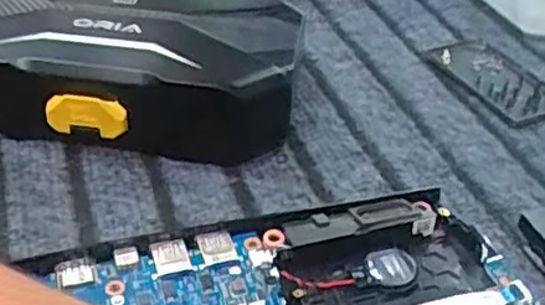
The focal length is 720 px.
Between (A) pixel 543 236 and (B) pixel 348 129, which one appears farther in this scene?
(B) pixel 348 129

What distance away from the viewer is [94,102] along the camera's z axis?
0.33 metres

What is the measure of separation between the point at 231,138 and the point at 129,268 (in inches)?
3.89

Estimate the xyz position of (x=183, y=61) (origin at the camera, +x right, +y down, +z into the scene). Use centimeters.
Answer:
(-4.1, -4.2, 32.7)

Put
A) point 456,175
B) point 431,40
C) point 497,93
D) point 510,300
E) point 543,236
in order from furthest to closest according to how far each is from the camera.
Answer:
point 431,40, point 497,93, point 456,175, point 543,236, point 510,300

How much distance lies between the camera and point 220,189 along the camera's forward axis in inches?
13.06

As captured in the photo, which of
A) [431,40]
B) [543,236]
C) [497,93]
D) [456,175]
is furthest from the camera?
[431,40]

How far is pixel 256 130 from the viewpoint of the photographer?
34.8 centimetres

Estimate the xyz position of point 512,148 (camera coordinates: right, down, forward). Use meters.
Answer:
(0.120, -0.002, 0.365)

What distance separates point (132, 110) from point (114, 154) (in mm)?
27

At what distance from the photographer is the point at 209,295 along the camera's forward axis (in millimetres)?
261

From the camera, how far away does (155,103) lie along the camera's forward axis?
329 millimetres

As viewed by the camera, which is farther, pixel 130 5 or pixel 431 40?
pixel 431 40

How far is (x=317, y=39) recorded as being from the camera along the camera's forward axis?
1.445 ft

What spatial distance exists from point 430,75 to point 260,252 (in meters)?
0.19

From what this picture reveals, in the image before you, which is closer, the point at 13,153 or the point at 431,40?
the point at 13,153

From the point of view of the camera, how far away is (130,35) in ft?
1.11

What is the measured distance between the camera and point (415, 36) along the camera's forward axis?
0.45 metres

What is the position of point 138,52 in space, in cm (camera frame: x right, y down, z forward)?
(-6.2, -4.6, 33.1)

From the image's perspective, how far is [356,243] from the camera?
0.932 ft

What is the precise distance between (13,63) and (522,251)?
24.0 cm

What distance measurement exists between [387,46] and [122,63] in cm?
18.3

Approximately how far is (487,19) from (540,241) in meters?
0.20
